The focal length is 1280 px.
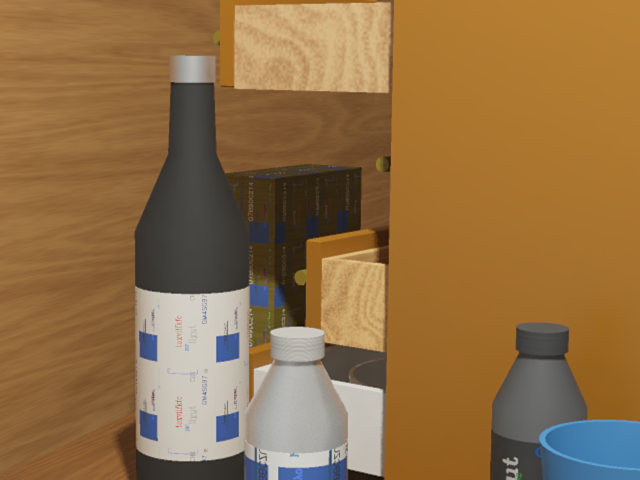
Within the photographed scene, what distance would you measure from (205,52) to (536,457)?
666 millimetres

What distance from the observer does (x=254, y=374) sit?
948mm

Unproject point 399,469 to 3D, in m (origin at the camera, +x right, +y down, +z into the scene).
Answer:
(0.053, 0.153, 0.855)

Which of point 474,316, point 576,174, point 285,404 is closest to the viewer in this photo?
point 285,404

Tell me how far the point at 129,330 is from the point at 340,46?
1.320 ft

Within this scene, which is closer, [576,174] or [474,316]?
[576,174]

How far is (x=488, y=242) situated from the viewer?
79.9 centimetres

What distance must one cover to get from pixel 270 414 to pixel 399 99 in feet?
0.784

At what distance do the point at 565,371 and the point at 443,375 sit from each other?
11.8cm

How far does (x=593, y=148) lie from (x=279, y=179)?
1.243 ft

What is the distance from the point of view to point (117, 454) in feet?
3.215

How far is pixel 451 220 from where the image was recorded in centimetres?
81.3

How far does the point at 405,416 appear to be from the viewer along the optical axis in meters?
0.848

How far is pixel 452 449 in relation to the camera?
0.830 metres

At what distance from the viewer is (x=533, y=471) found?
0.719m

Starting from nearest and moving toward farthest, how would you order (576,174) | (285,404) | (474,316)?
(285,404)
(576,174)
(474,316)

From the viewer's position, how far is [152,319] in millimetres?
831

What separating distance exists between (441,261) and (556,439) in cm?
17.3

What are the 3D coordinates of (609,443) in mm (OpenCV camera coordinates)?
(157, 110, 696)

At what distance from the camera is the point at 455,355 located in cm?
82.1

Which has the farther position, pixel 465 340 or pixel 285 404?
pixel 465 340

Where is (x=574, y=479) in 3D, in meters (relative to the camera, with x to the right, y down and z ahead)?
(0.125, 0.117, 0.629)

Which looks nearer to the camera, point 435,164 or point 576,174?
point 576,174
